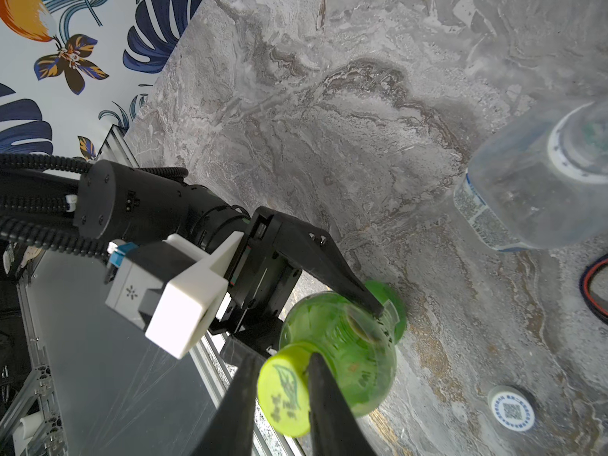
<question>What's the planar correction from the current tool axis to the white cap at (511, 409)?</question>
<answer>20 cm right and 15 cm down</answer>
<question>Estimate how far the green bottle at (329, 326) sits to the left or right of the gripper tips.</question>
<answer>2 cm right</answer>
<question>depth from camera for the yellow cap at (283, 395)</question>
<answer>10 cm</answer>
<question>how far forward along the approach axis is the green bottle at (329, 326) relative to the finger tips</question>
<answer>3 cm</answer>
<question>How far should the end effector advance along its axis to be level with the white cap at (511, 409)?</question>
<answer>7 cm</answer>
